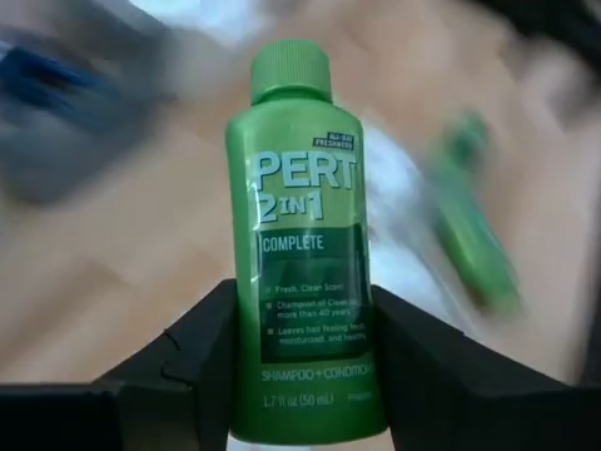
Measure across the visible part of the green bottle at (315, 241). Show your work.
True size ≈ 3.0 cm
Opposite edges: (234, 244), (367, 240)
Size in pixels = √((367 - 234)² + (244 - 240)²) = 133 px
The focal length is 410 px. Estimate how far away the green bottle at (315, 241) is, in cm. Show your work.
Depth = focal length · true size / size in pixels = 410 · 3.0 / 133 = 9.2 cm
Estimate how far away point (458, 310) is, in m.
0.29
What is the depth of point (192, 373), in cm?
6.2
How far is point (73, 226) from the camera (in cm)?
27.6
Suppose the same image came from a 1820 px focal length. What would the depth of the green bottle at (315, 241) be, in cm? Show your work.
Depth = focal length · true size / size in pixels = 1820 · 3.0 / 133 = 41.1 cm
